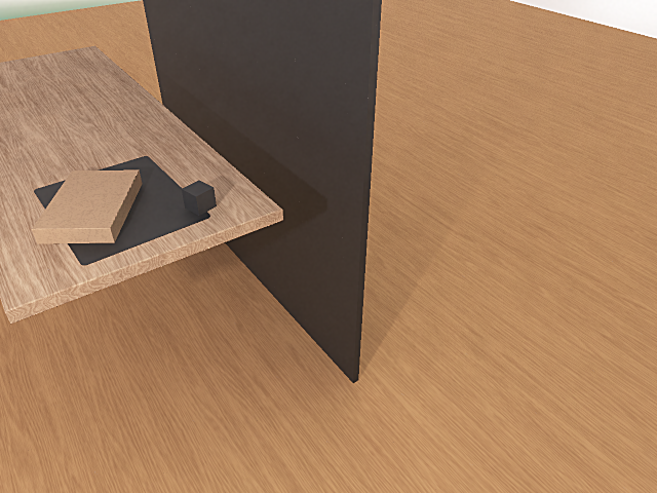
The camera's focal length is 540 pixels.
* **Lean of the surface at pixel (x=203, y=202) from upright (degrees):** 0
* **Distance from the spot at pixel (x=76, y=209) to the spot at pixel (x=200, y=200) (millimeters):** 229
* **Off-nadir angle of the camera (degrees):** 52
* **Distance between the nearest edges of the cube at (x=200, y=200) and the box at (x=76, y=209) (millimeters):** 107
